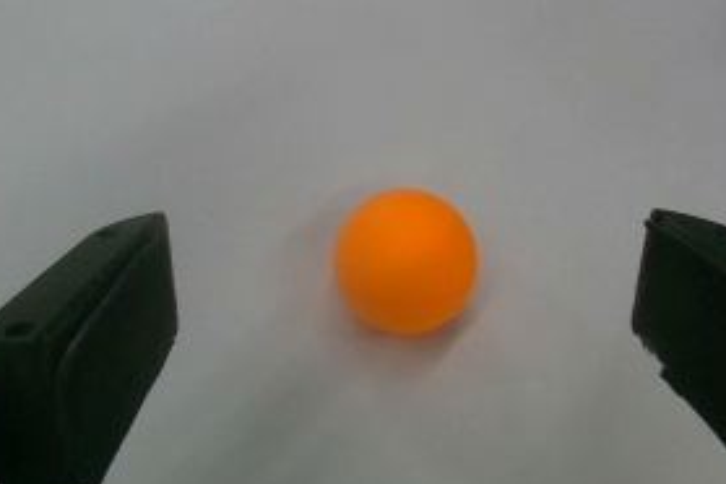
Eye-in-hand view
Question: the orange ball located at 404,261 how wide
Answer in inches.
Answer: Best guess: 1.5in.

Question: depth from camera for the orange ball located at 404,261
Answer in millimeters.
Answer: Its depth is about 142mm.

